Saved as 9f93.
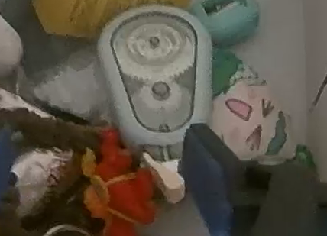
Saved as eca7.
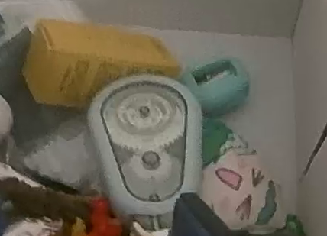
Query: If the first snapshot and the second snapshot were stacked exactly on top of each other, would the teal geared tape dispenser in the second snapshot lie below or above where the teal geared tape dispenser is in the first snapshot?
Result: below
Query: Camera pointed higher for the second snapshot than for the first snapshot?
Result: yes
